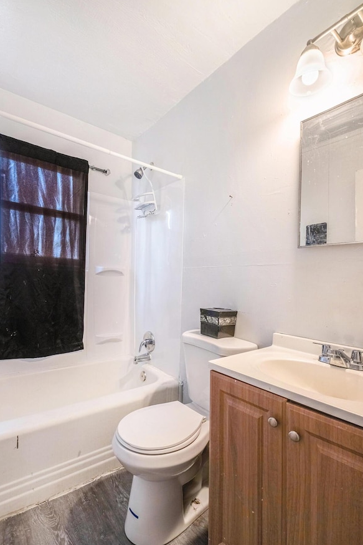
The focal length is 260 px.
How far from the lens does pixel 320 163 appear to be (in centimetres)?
115

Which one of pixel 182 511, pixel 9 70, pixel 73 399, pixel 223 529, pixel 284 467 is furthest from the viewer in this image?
pixel 73 399

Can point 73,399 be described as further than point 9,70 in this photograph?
Yes

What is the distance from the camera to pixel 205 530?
117 cm

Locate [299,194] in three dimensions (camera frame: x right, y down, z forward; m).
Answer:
(0.54, -0.35, 1.21)

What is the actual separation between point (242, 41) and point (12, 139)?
1541 mm

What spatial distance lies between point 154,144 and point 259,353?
6.15 feet

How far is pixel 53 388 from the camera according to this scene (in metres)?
1.93

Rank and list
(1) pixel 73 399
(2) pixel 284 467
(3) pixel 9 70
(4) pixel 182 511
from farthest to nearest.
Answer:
(1) pixel 73 399 > (3) pixel 9 70 > (4) pixel 182 511 > (2) pixel 284 467

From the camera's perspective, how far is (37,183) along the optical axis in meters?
1.88

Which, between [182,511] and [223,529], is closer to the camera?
[223,529]

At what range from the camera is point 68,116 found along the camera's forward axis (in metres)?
2.16

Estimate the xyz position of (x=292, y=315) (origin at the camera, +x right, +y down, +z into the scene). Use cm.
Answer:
(51, 20, 122)

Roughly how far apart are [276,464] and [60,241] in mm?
1890

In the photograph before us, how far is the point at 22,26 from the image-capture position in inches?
54.7

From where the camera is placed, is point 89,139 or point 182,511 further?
point 89,139

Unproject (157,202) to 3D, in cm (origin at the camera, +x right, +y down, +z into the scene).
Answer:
(-20, -56, 216)

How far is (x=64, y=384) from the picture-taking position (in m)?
1.98

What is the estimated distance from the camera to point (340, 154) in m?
1.09

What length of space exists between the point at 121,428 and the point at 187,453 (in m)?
0.32

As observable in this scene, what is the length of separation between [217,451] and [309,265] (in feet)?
2.76

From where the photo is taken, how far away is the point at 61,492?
1357 mm

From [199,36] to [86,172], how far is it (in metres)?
1.19
